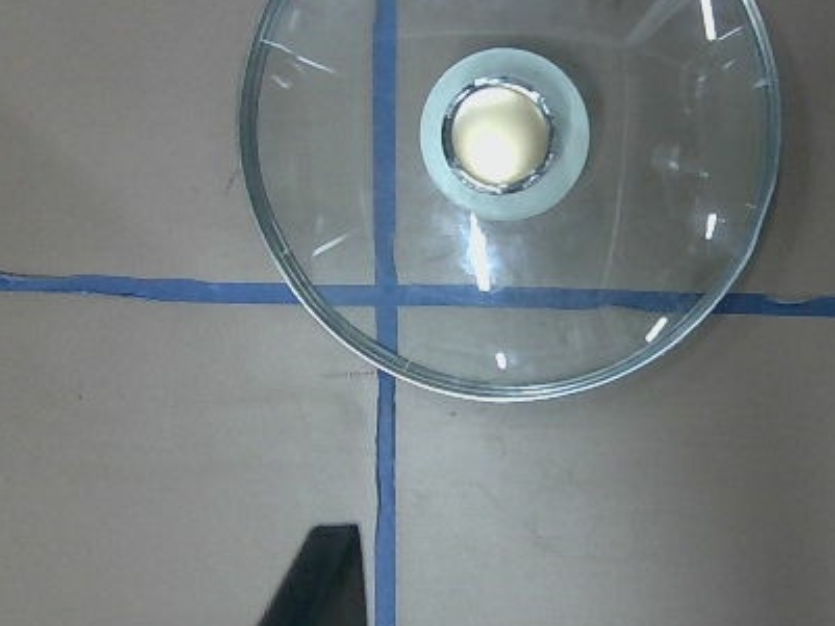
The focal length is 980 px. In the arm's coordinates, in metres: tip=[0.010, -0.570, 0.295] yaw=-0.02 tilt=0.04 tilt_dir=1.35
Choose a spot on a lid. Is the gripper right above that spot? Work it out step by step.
Lid: at (359, 154)
Spot straight below the gripper: (597, 295)
Error right in the image ≈ -0.106 m
Error up in the image ≈ 0.066 m
Image right, in the arm's axes = (cos(yaw), sin(yaw)) = (cos(-0.02), sin(-0.02)) = (1.000, -0.020)
Image up, in the arm's axes = (-sin(yaw), cos(yaw)) = (0.020, 1.000)
Move = error right × image right + error up × image up = -0.106 × (1.000, -0.020) + 0.066 × (0.020, 1.000) = (-0.105, 0.068) m
Goal = tip + move = (0.010, -0.570) + (-0.105, 0.068) = (-0.095, -0.502) m
Distance to move = √((-0.105)² + 0.068²) = 0.125 m
Lined up (within 0.02 m)? 0.125 ≥ 0.02, so no
